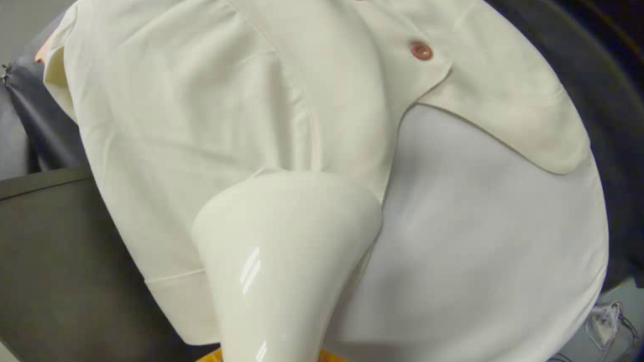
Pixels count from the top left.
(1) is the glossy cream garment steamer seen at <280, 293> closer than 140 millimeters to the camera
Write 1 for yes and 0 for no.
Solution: 1
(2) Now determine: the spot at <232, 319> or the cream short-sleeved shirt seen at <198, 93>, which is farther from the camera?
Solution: The cream short-sleeved shirt seen at <198, 93>.
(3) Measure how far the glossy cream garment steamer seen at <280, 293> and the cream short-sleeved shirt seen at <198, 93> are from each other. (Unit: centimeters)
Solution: Approximately 15.0 centimeters.
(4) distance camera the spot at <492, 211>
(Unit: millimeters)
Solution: Approximately 148 millimeters.
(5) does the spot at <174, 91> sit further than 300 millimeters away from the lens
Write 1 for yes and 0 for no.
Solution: 0
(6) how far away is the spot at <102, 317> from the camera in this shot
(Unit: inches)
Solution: Approximately 4.6 inches.
